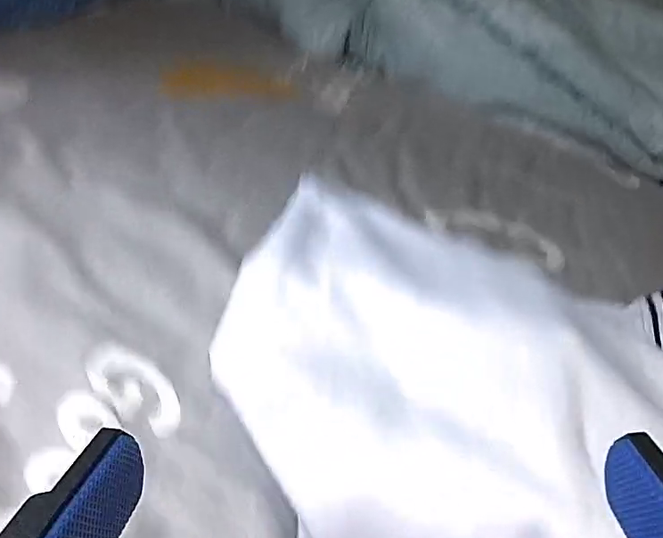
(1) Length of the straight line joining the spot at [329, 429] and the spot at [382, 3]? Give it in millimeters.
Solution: 557
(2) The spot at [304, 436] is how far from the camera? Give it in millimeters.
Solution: 151
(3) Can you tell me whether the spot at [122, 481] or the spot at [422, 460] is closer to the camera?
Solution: spot at [122, 481]
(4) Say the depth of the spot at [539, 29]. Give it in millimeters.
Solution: 554
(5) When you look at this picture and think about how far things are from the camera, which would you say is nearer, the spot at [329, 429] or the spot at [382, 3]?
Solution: spot at [329, 429]
